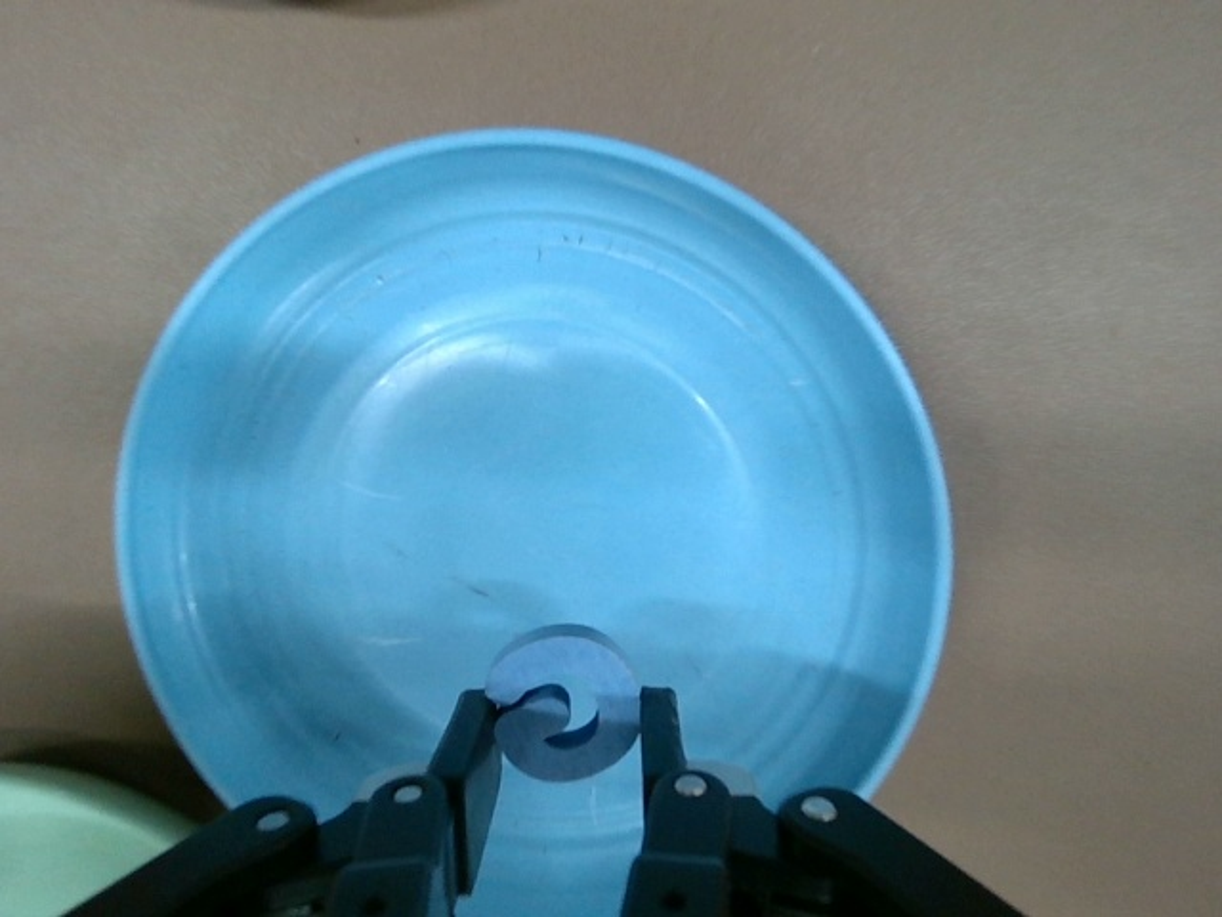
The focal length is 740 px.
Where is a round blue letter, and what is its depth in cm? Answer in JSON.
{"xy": [564, 703], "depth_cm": 15.0}
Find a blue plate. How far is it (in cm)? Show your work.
Location: (535, 384)
Edge pixels: (120, 480), (938, 459)
Size in pixels = √((938 − 120)² + (480 − 459)²) = 818 px
Real size ≈ 18.7 cm
Depth = focal length × real size / size in pixels = 740 × 18.7 / 818 = 16.9 cm
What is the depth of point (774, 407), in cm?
17.9
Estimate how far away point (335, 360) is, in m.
0.186
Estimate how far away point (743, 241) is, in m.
0.162
